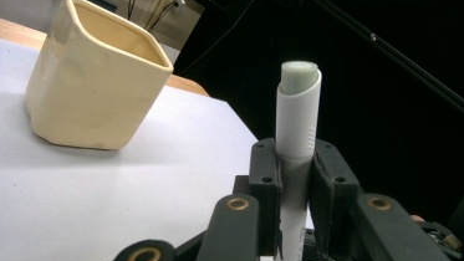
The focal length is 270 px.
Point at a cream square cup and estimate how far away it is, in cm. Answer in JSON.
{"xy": [103, 68], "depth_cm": 20.5}
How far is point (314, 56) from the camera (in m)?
1.282
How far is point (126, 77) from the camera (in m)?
0.219
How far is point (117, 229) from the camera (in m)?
0.217
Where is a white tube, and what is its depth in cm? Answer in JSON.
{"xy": [299, 87], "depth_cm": 8.4}
